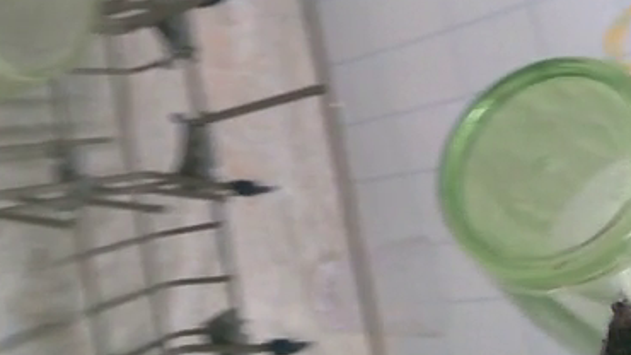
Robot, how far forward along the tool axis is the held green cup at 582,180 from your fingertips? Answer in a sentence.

Along the gripper's pointing direction, the held green cup at 582,180 lies ahead of the fingertips by 6.9 centimetres.

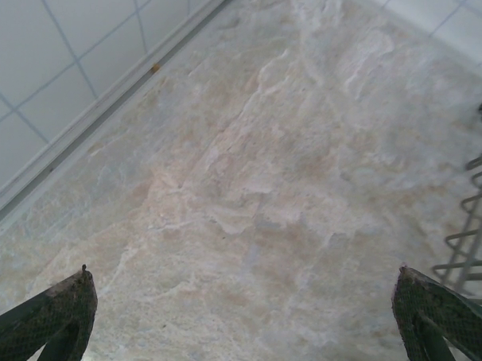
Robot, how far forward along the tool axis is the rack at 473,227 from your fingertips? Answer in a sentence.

Along the gripper's pointing direction, the rack at 473,227 lies ahead of the fingertips by 18.3 centimetres.

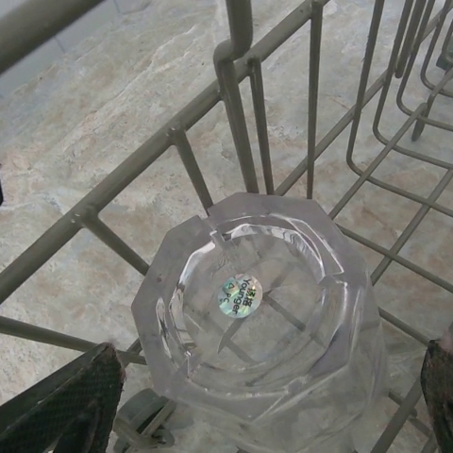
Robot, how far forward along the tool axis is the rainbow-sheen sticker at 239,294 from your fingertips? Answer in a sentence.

Along the gripper's pointing direction, the rainbow-sheen sticker at 239,294 lies ahead of the fingertips by 1.5 centimetres.

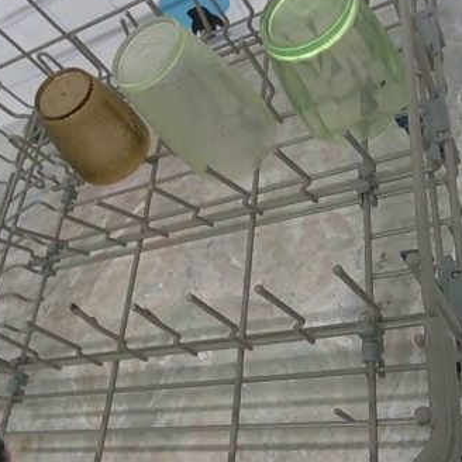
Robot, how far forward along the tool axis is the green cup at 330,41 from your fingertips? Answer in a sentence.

Along the gripper's pointing direction, the green cup at 330,41 lies ahead of the fingertips by 26.9 centimetres.

